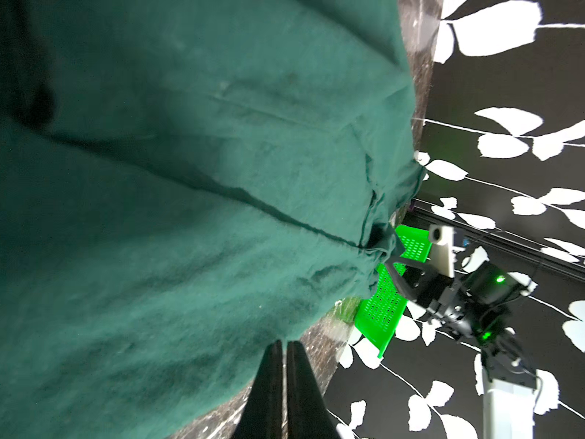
What's the camera depth reading for pixel (317,232)? Reply in plain English.
About 0.209 meters.
Checking: how far is pixel (542,142) from pixel (121,220)? Reply in plain English.
They're about 0.630 meters apart.
How much distance lies between pixel (252,44) and pixel (461,154), point to point? Reply in plain English.
Roughly 0.630 meters in a straight line.
What's the distance to pixel (542,142) from the camera position? Reply in plain English.
About 0.447 meters from the camera.
How far away does pixel (291,346) sit from the point where this was shot? Reply in plain English.
Pixel (291,346) sits about 0.090 meters away.
Depth to pixel (461,154), please. Reply in plain English.
0.566 meters.
Say whether pixel (513,392) is located less than 0.2 meters from the camera that shot this. Write 1 for yes and 0 for no.
0
Let me know the depth of pixel (121,220). Reply in plain English.
0.072 meters, roughly.
